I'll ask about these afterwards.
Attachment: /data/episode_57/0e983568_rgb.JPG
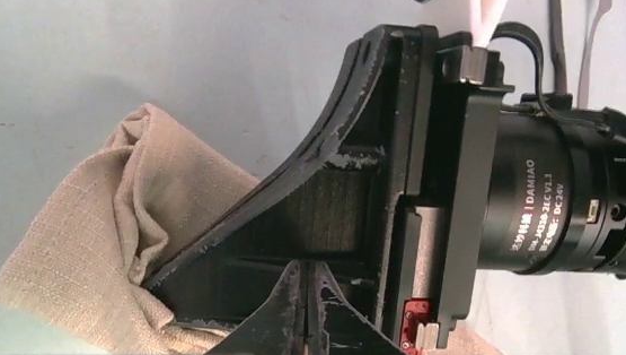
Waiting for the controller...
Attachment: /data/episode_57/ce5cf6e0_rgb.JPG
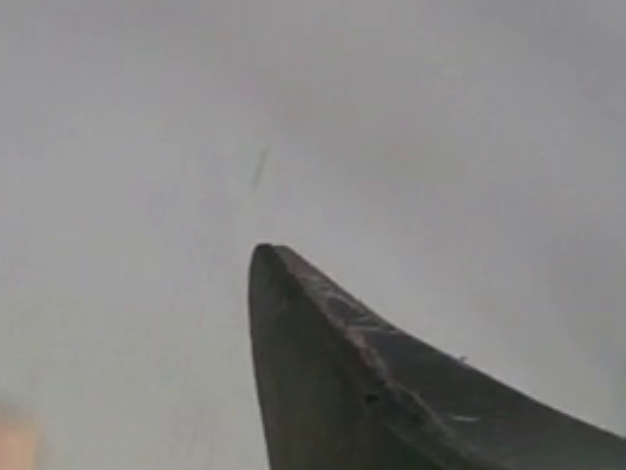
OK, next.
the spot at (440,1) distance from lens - 753 mm
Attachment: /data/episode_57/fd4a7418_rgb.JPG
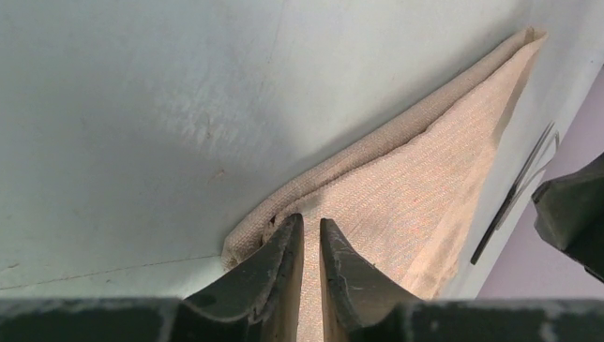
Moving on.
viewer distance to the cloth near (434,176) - 234 mm
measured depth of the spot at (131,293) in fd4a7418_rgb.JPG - 110 mm
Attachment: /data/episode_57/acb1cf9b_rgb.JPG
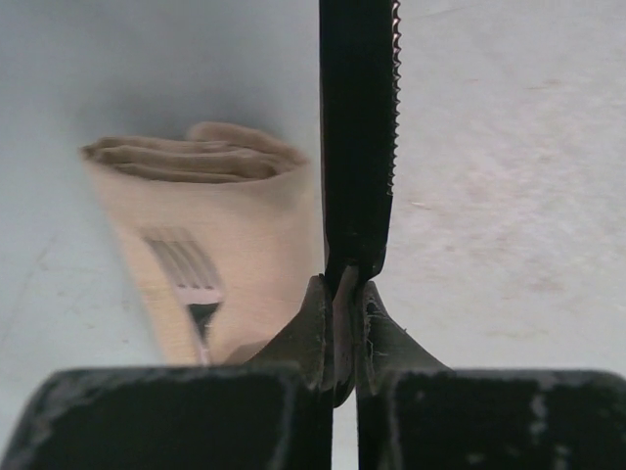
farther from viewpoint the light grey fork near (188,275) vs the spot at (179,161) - the light grey fork near (188,275)
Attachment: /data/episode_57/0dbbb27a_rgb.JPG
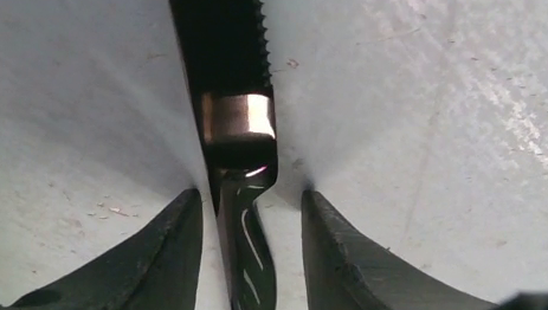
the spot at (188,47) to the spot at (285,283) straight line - 105 mm
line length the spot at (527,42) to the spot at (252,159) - 70 mm
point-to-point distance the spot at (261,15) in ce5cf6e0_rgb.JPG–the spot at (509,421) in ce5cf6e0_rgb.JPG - 632 mm
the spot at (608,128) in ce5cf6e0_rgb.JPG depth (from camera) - 745 mm
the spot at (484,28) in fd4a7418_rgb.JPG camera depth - 217 mm
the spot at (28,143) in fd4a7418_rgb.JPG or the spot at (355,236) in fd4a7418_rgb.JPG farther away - the spot at (355,236) in fd4a7418_rgb.JPG
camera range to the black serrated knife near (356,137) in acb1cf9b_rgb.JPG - 107 mm
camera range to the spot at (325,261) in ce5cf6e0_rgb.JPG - 631 mm
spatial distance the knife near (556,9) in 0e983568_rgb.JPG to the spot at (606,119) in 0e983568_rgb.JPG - 368 mm
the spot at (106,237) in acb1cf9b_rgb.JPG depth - 235 mm
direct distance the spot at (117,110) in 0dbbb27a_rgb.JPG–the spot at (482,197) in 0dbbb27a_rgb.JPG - 106 mm
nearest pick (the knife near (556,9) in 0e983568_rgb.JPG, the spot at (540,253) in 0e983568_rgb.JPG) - the spot at (540,253) in 0e983568_rgb.JPG
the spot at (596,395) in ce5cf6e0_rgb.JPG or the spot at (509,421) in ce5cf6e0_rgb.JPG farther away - the spot at (596,395) in ce5cf6e0_rgb.JPG
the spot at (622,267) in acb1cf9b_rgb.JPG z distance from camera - 199 mm
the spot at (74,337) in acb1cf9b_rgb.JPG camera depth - 284 mm
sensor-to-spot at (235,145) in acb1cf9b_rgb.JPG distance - 183 mm
